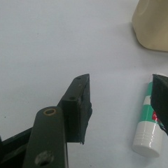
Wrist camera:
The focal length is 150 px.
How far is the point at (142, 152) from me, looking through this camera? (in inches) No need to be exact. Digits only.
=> 5
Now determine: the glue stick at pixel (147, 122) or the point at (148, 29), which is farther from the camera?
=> point at (148, 29)
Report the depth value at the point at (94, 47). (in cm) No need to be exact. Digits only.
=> 22
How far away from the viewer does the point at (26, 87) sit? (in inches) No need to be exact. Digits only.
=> 7
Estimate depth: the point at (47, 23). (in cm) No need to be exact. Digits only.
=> 23
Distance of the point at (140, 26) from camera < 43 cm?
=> Yes
